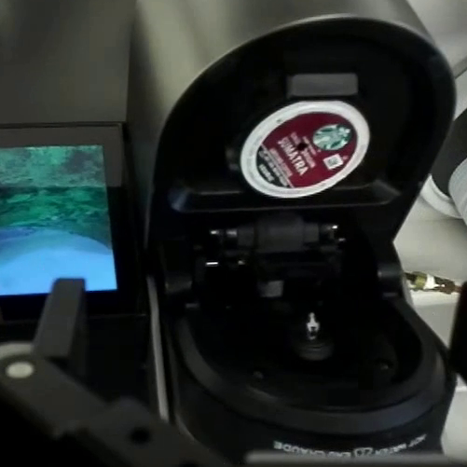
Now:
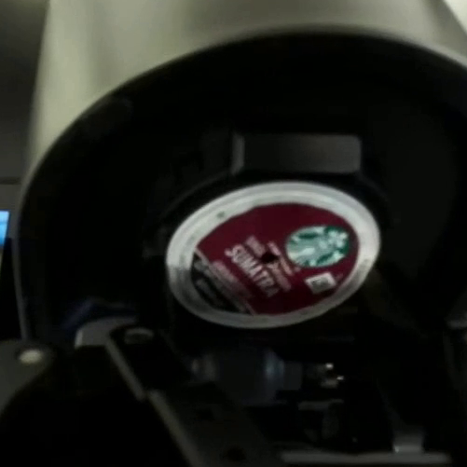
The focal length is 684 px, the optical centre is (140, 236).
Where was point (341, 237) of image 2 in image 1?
[346, 131]
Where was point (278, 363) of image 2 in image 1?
[304, 224]
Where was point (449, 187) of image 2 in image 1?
[406, 102]
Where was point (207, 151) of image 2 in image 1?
[269, 87]
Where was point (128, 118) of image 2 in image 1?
[232, 70]
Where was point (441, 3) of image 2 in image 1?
out of view
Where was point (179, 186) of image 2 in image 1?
[255, 109]
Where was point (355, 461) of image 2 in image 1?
on the gripper
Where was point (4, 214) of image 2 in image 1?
[99, 147]
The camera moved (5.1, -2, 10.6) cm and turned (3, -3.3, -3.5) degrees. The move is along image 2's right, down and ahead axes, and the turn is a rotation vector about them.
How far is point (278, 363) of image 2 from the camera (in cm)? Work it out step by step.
Match in image 1: (304, 224)
Lens distortion: small
Without the rotation = (304, 224) rotated by (-3, 3.3, 3.5) degrees = (346, 271)
Shift in y = 271 − 363 = -92 px
Pixels from centre = 271 − 236 = 35 px
Depth = (focal length × move down − pixels from centre × move ahead) ÷ shift = (684 × (-2) − 35 × 10.6) ÷ (-92) = (-1368 − 371) ÷ (-92) = -1739 ÷ (-92) = 18.9 cm
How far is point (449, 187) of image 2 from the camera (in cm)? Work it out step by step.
Match in image 1: (406, 102)
Lens distortion: small
Without the rotation = (406, 102) rotated by (-3, 3.3, 3.5) degrees = (457, 154)
Shift in y = 154 − 187 = -33 px
Pixels from centre = 154 − 236 = -82 px
Depth = (focal length × move down − pixels from centre × move ahead) ÷ shift = (684 × (-2) − (-82) × 10.6) ÷ (-33) = (-1368 − (-869.2)) ÷ (-33) = -498.8 ÷ (-33) = 15.1 cm
